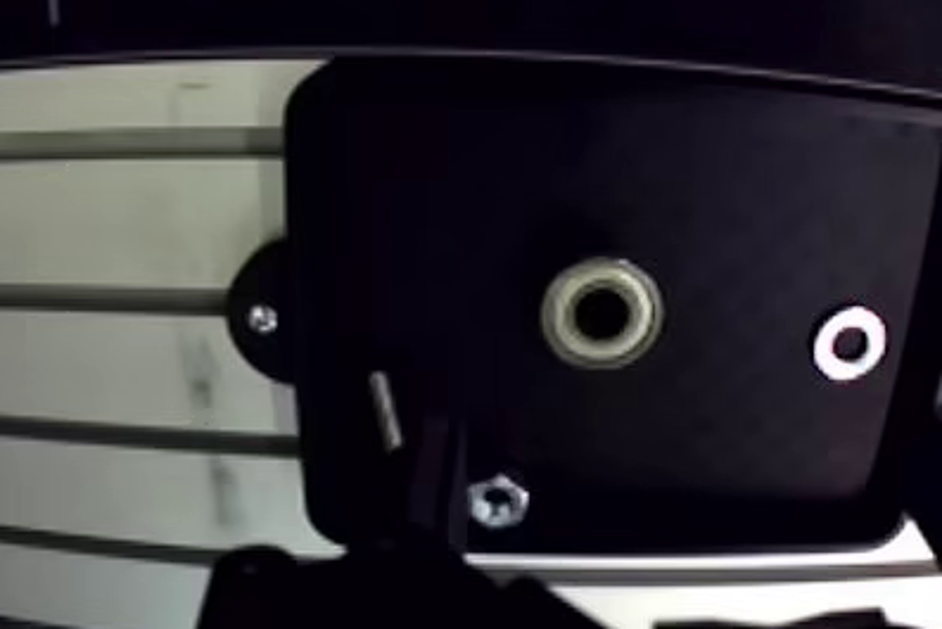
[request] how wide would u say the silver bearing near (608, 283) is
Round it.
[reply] 3 centimeters or so.
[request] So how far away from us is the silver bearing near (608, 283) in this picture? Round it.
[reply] That's 25 centimeters.
